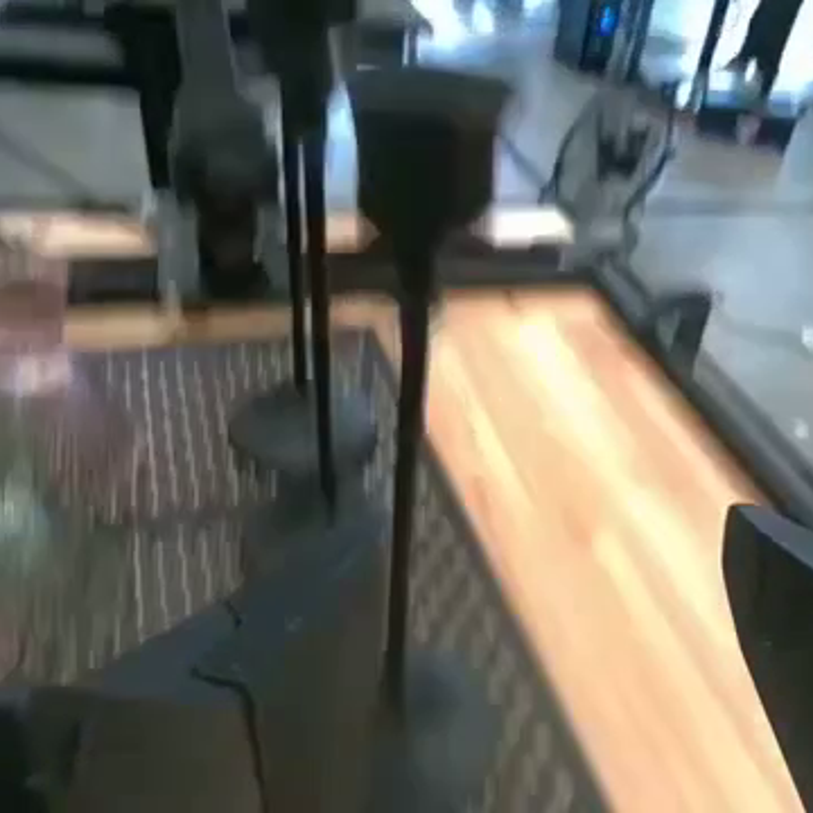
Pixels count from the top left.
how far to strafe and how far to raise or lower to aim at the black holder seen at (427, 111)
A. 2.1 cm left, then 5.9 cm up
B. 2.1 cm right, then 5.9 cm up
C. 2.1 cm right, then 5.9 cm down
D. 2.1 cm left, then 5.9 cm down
A
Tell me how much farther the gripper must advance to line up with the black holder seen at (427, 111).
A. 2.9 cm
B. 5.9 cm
A
